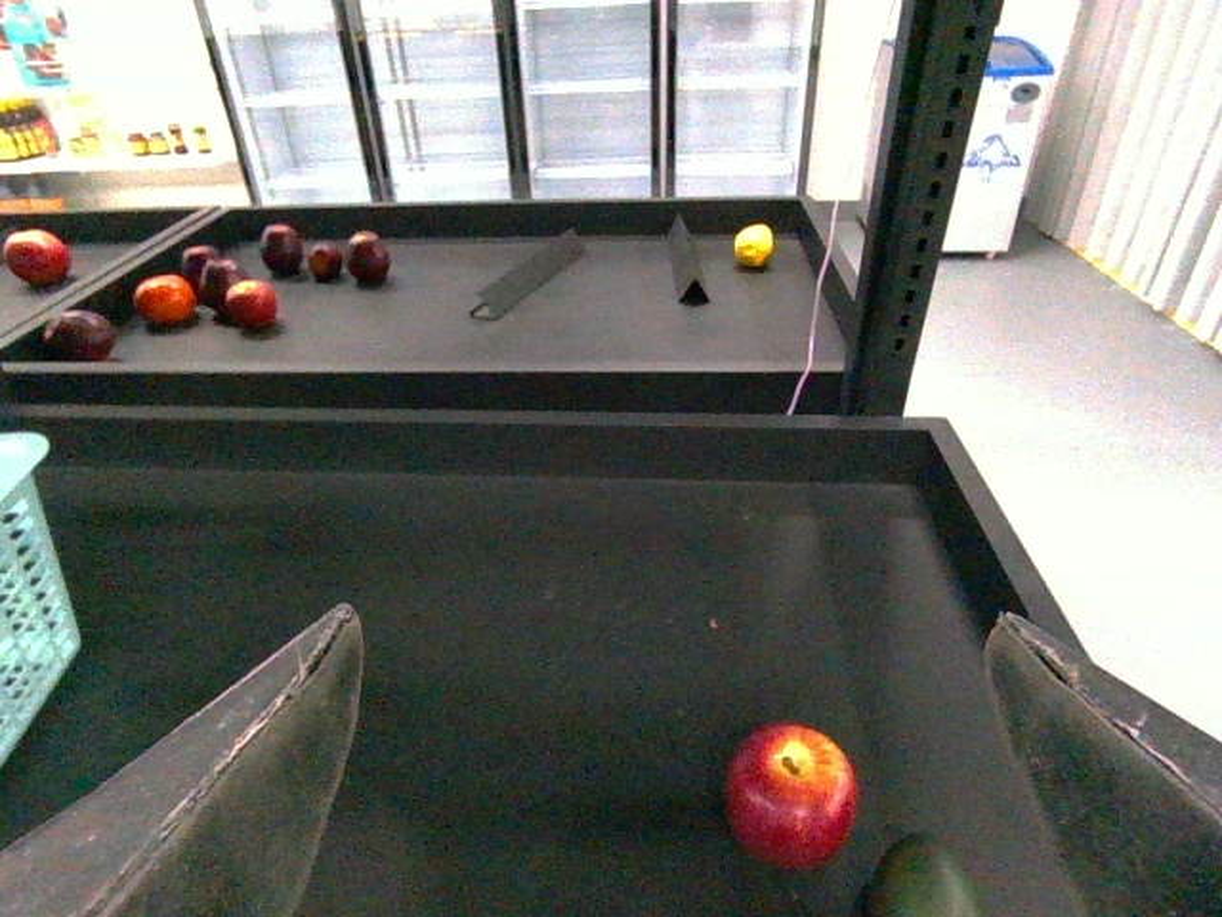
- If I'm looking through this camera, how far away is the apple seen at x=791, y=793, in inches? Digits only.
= 17.4
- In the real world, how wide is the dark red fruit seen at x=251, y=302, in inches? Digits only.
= 3.2
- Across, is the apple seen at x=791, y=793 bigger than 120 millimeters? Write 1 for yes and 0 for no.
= 0
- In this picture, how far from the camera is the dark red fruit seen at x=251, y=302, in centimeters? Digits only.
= 116.6
